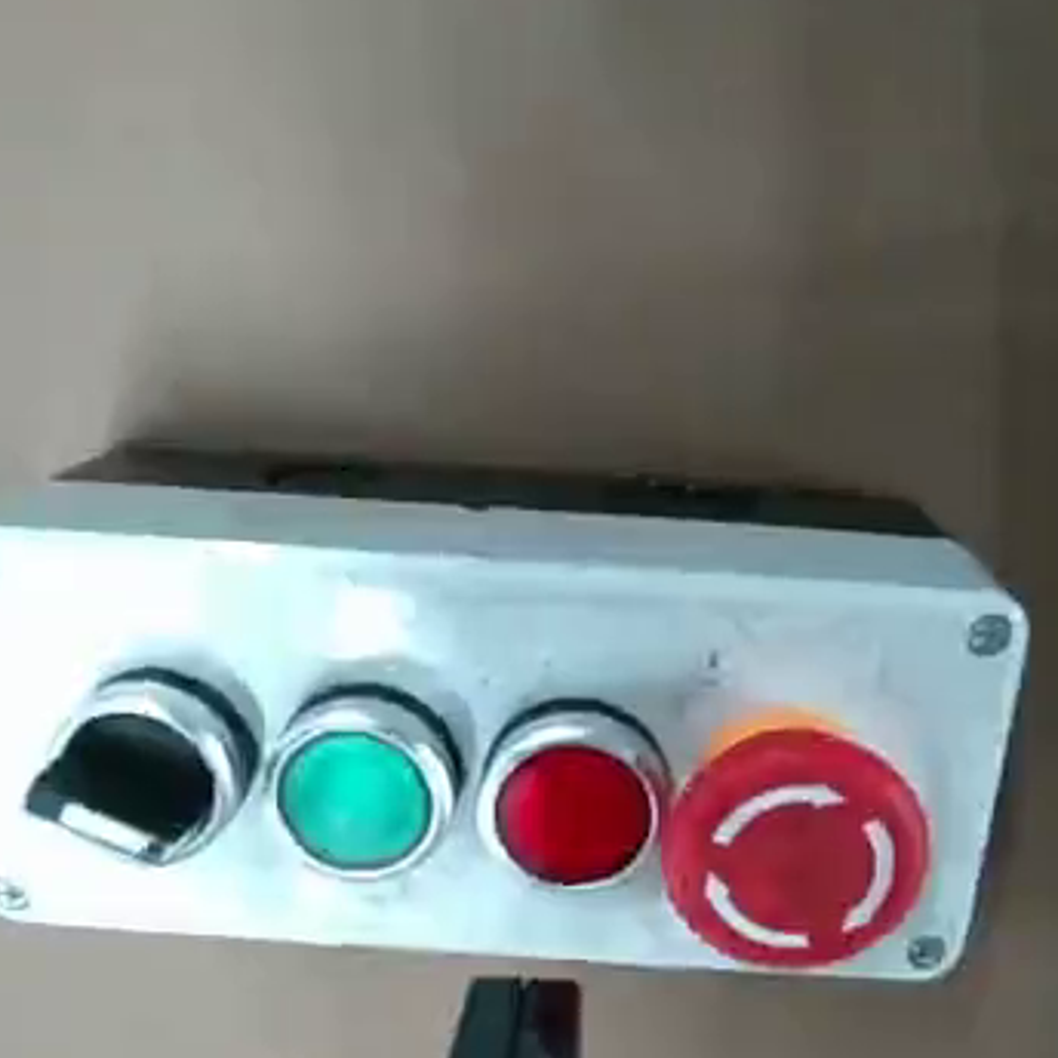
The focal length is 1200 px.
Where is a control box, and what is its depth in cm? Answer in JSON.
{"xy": [653, 724], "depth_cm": 18.8}
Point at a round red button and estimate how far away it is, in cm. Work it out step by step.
Location: (795, 841)
Opposite edges: (662, 848), (927, 848)
Span in pixels = 927 − 662 = 265 px
Real span ≈ 3.8 cm
Depth = focal length × real span ÷ span in pixels = 1200 × 3.8 ÷ 265 = 17.2 cm
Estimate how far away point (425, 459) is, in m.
0.241
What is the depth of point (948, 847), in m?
0.194
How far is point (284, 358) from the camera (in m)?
0.234
